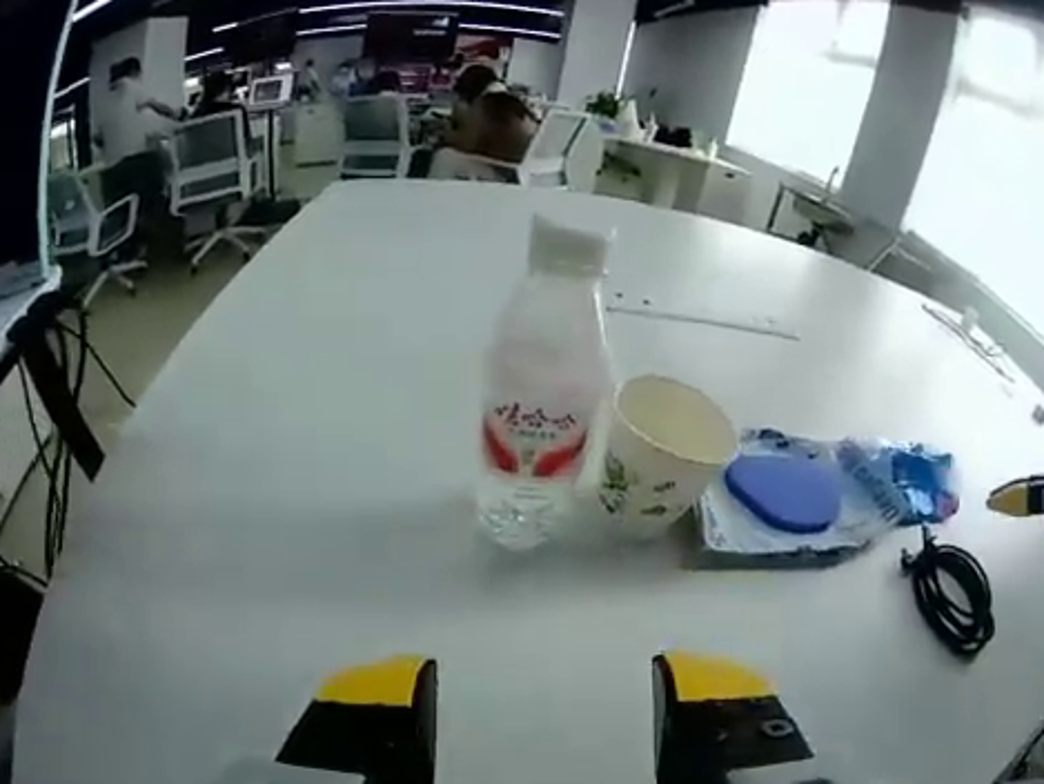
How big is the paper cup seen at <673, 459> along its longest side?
0.088 meters

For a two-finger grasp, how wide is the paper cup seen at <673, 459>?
0.061 meters

